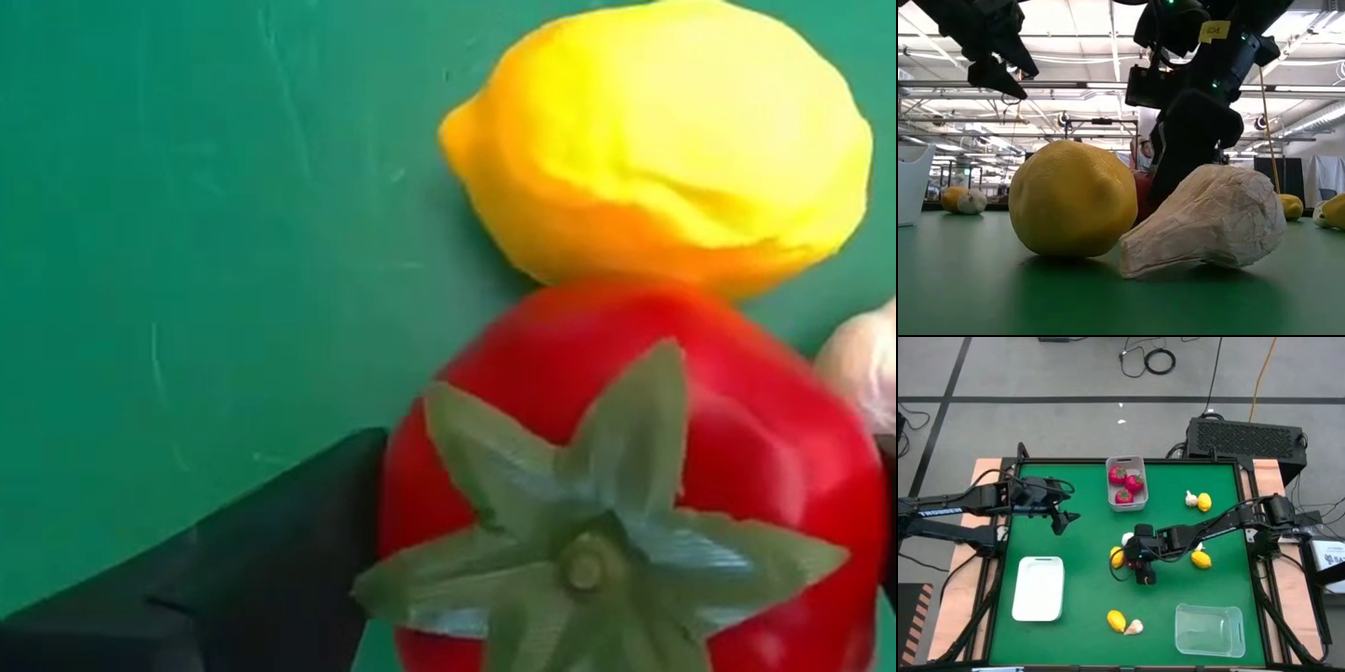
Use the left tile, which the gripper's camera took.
What move in the plane normal to the approach direction makes the tool tip face the bumpy yellow lemon at pixel (664,137) head-on? 4mm to the right / 45mm up
Relative to the gripper, how far over to the left or right is the red tomato at pixel (626,530)? 4mm to the left
